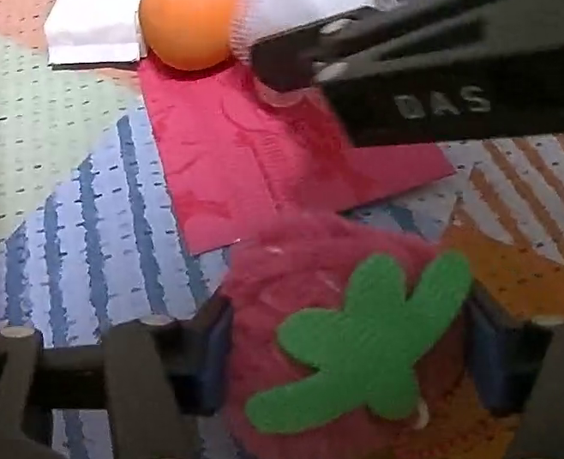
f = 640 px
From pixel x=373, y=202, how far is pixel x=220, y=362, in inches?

around 3.8 in

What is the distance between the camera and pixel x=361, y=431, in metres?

around 0.122 m

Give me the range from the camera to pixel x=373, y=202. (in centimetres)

around 20.0 cm

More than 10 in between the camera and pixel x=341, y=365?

no

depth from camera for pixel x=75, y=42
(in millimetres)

around 233 mm

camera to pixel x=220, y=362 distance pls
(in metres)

around 0.119 m

